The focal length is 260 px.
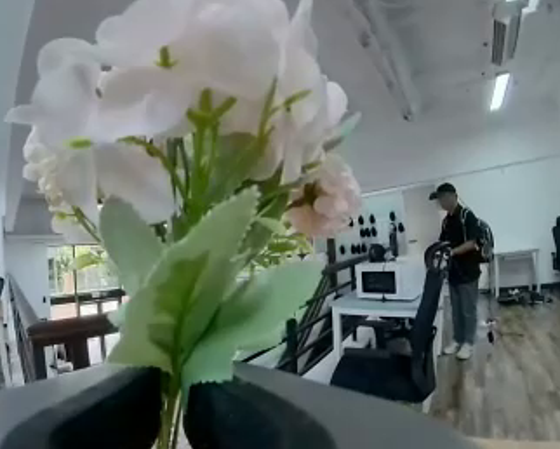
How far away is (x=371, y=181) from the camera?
19.807 feet

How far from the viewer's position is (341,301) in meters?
2.14

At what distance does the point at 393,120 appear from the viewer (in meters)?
5.49

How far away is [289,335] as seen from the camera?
1807mm

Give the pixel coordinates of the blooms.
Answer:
[190, 110]

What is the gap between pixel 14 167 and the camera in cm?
154.8

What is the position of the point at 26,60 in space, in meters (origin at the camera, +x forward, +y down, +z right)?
(0.676, -0.774, -1.021)

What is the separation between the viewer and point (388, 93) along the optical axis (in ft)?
14.78

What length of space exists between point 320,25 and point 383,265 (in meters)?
2.67

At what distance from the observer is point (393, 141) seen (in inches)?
219.27

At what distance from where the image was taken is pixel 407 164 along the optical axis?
551.1 cm

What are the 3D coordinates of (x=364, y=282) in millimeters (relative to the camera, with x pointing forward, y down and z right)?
(2102, 434, 657)
